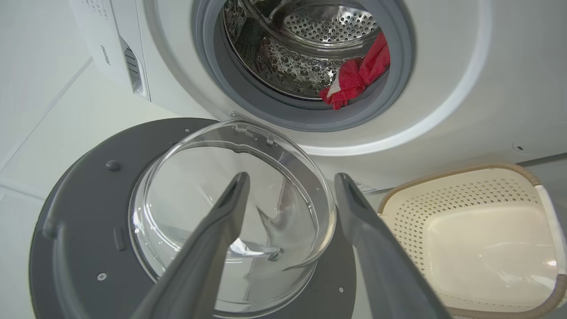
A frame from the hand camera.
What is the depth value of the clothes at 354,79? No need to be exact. 16 in
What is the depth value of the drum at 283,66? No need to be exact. 24 in
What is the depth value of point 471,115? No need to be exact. 12 in
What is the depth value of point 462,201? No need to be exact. 17 in
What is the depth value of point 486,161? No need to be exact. 15 in
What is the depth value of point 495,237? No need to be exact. 15 in
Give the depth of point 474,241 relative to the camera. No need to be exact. 16 in
